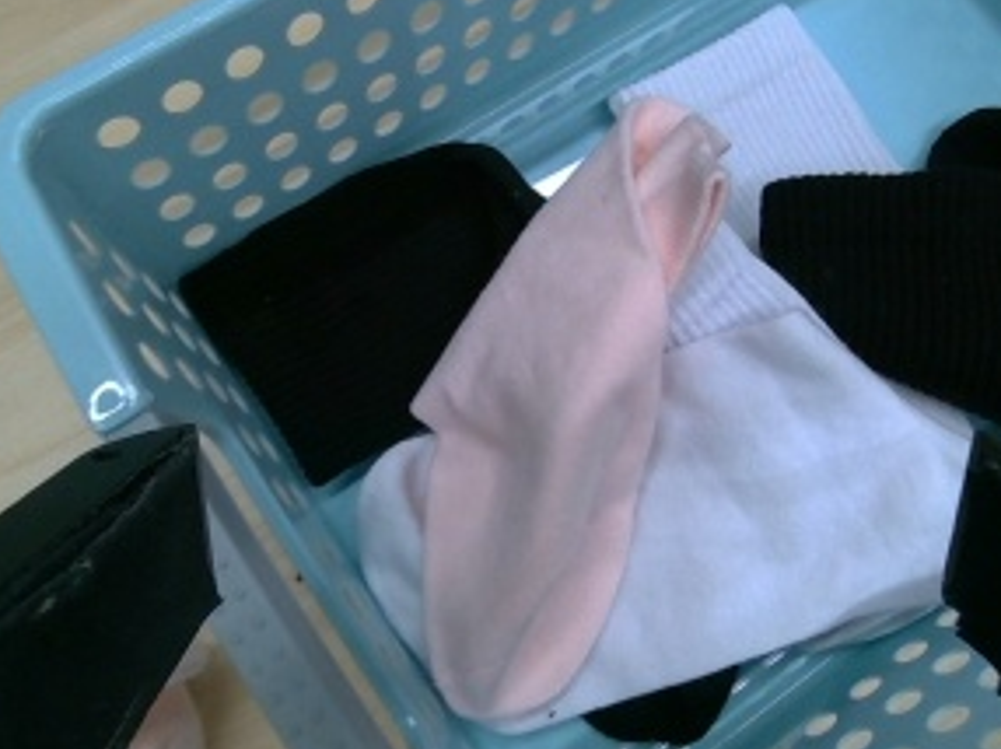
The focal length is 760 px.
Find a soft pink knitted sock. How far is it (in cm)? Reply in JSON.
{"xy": [537, 404], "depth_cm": 17.5}
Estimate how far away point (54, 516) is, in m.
0.071
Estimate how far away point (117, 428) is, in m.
0.132
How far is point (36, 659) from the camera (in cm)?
6.2
